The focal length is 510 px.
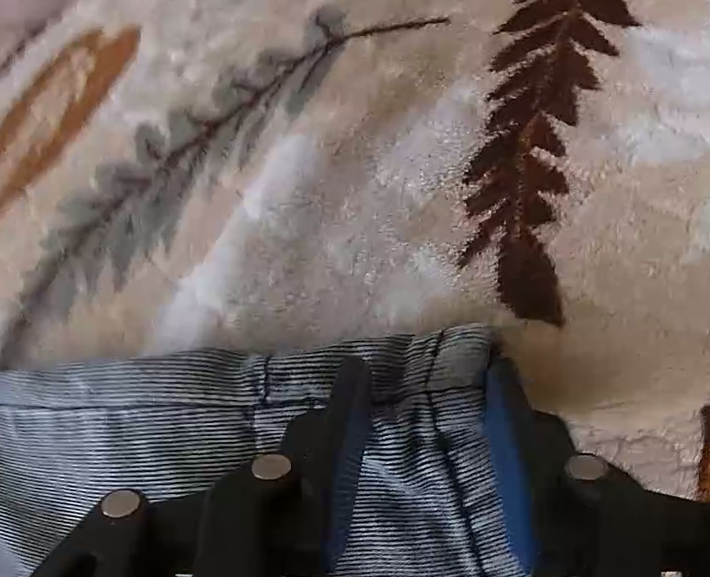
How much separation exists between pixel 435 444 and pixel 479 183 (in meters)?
0.073

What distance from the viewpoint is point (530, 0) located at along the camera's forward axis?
153 millimetres

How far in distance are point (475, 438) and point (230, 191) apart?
111mm

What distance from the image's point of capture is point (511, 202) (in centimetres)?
13.3

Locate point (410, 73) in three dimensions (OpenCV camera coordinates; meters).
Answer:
(0.018, -0.072, 0.158)

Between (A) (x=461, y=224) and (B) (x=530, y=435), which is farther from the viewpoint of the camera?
(A) (x=461, y=224)

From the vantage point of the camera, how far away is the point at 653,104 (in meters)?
0.124

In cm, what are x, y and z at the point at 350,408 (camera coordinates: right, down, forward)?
(-0.1, 2.3, 9.6)

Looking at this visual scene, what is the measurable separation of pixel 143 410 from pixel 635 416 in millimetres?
127

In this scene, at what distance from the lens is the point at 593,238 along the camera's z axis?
122mm

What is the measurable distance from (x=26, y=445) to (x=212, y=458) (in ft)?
0.269

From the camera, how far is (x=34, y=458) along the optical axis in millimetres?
138

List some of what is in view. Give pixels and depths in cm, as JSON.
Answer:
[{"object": "blanket", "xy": [411, 112], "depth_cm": 15.2}]

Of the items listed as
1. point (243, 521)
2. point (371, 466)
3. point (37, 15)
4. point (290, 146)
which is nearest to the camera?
point (243, 521)

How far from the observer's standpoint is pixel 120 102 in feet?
0.681

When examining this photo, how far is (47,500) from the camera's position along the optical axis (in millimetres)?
131

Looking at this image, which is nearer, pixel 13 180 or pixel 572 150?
pixel 572 150

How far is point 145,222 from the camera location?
17.5cm
